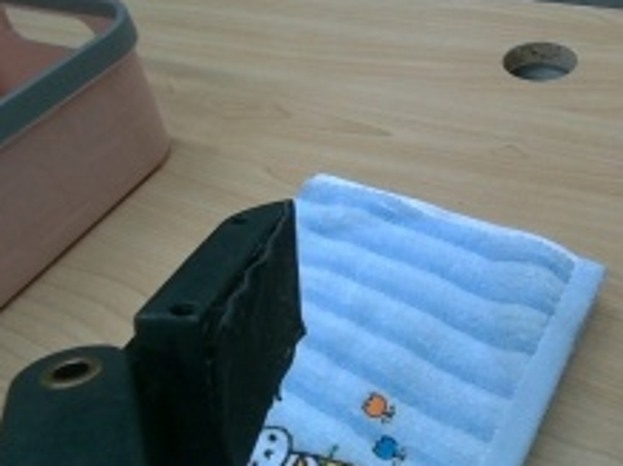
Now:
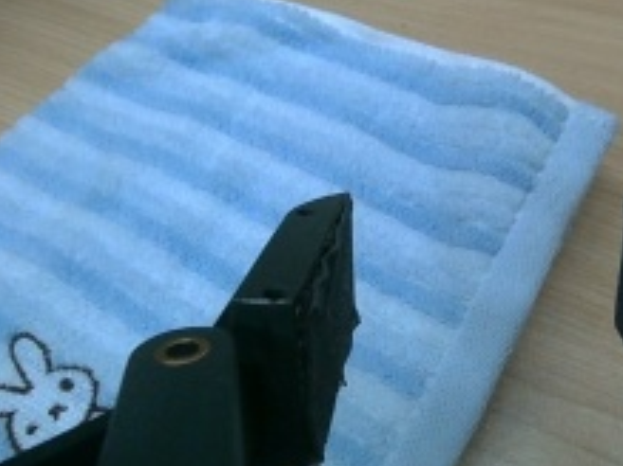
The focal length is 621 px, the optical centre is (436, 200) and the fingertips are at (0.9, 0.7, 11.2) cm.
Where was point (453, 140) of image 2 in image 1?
[502, 283]
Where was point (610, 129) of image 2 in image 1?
[601, 274]
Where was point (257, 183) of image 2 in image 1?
[378, 312]
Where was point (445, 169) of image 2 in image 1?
[497, 301]
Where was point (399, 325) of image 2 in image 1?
[474, 399]
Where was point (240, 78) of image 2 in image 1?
[358, 243]
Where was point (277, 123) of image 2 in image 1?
[386, 273]
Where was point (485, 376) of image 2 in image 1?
[530, 427]
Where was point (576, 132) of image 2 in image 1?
[579, 277]
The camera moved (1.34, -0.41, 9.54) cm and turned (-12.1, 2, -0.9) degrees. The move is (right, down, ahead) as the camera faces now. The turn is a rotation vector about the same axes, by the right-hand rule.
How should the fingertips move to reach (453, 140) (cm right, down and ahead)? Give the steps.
Same point in image 1: (502, 283)
Lens distortion: small
Without the rotation = (502, 283) rotated by (12.1, -2, 0.9) degrees = (479, 152)
Shift in x = 479 − 453 = 26 px
Pixels from centre = 479 − 436 = 43 px
Depth = (focal length × move right − pixels from centre × move ahead) / shift = (621 × 1.34 − 43 × 9.54) / 26 = (832.14 − 410.22) / 26 = 421.92 / 26 = 16.2 cm
Right of the camera = (x − centre x) × depth / focal length = (453 − 436) × 16.2 / 621 = 0.4 cm
Down from the camera = (y − centre y) × depth / focal length = (140 − 200) × 16.2 / 621 = -1.6 cm
From the fingertips = (right, down, depth) − fingertips = (0.4, -1.6, 16.2) − (0.9, 0.7, 11.2) = (-0.5, -2.3, 5.0) cm
Between the fingers? no
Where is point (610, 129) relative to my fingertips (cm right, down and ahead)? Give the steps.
Same point in image 1: (601, 274)
Lens distortion: small
Without the rotation = (601, 274) rotated by (12.1, -2, 0.9) degrees = (577, 145)
Shift in x = 577 − 610 = -33 px
Pixels from centre = 577 − 436 = 141 px
Depth = (focal length × move right − pixels from centre × move ahead) / shift = (621 × 1.34 − 141 × 9.54) / (-33) = (832.14 − 1345.14) / (-33) = -513 / (-33) = 15.5 cm
Right of the camera = (x − centre x) × depth / focal length = (610 − 436) × 15.5 / 621 = 4.3 cm
Down from the camera = (y − centre y) × depth / focal length = (129 − 200) × 15.5 / 621 = -1.8 cm
From the fingertips = (right, down, depth) − fingertips = (4.3, -1.8, 15.5) − (0.9, 0.7, 11.2) = (3.4, -2.5, 4.3) cm
Between the fingers? no
